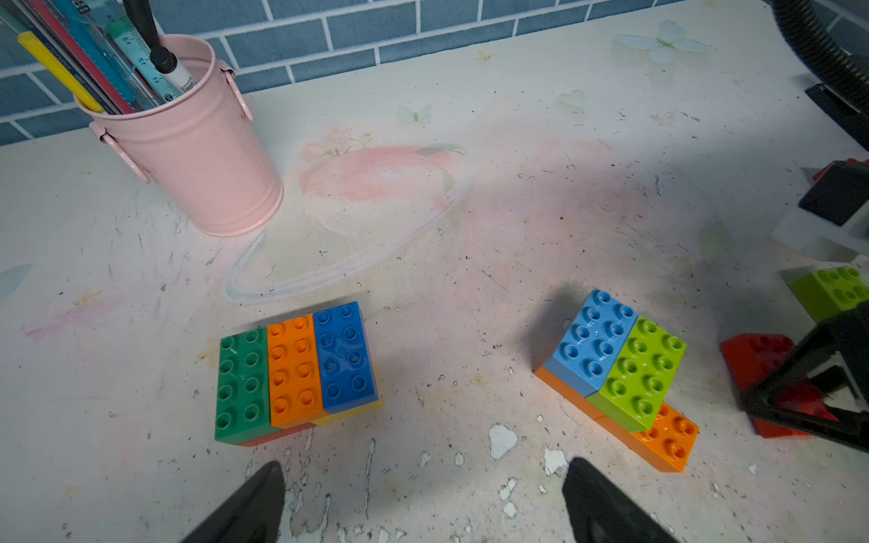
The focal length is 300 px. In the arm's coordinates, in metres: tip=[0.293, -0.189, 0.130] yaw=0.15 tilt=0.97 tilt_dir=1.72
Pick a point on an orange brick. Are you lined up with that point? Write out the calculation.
Orange brick: pixel (294, 368)
Spot straight below the gripper: (424, 467)
Offset right in the picture: about -0.084 m
Offset up in the picture: about 0.052 m
Picture right, in the arm's axes = (cos(yaw), sin(yaw)) = (cos(0.15), sin(0.15)) = (0.989, 0.149)
Picture up, in the arm's axes = (-sin(yaw), cos(yaw)) = (-0.149, 0.989)
Move = offset right * picture right + offset up * picture up = -0.084 * (0.989, 0.149) + 0.052 * (-0.149, 0.989) = (-0.091, 0.039) m
New position = tip + move = (0.293, -0.189) + (-0.091, 0.039) = (0.202, -0.150) m
Distance to move = sqrt((-0.091)^2 + 0.039^2) = 0.099 m
Lined up (within 0.02 m)? 0.099 >= 0.02, so no
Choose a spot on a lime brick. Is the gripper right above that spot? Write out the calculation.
Lime brick: pixel (629, 398)
Spot straight below the gripper: (424, 467)
Offset right in the picture: about 0.124 m
Offset up in the picture: about 0.034 m
Picture right, in the arm's axes = (cos(yaw), sin(yaw)) = (cos(0.15), sin(0.15)) = (0.989, 0.149)
Picture up, in the arm's axes = (-sin(yaw), cos(yaw)) = (-0.149, 0.989)
Move = offset right * picture right + offset up * picture up = 0.124 * (0.989, 0.149) + 0.034 * (-0.149, 0.989) = (0.118, 0.052) m
New position = tip + move = (0.293, -0.189) + (0.118, 0.052) = (0.411, -0.137) m
Distance to move = sqrt(0.118^2 + 0.052^2) = 0.129 m
Lined up (within 0.02 m)? 0.129 >= 0.02, so no
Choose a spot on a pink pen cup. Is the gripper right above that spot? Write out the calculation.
Pink pen cup: pixel (188, 144)
Spot straight below the gripper: (424, 467)
Offset right in the picture: about -0.173 m
Offset up in the picture: about 0.194 m
Picture right, in the arm's axes = (cos(yaw), sin(yaw)) = (cos(0.15), sin(0.15)) = (0.989, 0.149)
Picture up, in the arm's axes = (-sin(yaw), cos(yaw)) = (-0.149, 0.989)
Move = offset right * picture right + offset up * picture up = -0.173 * (0.989, 0.149) + 0.194 * (-0.149, 0.989) = (-0.200, 0.166) m
New position = tip + move = (0.293, -0.189) + (-0.200, 0.166) = (0.093, -0.023) m
Distance to move = sqrt((-0.200)^2 + 0.166^2) = 0.260 m
Lined up (within 0.02 m)? 0.260 >= 0.02, so no
